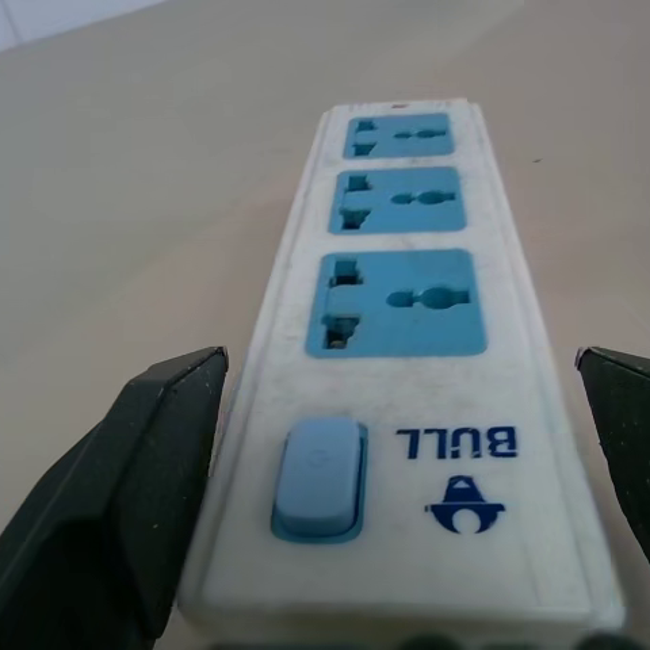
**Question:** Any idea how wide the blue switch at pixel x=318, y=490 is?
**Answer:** 0.4 inches

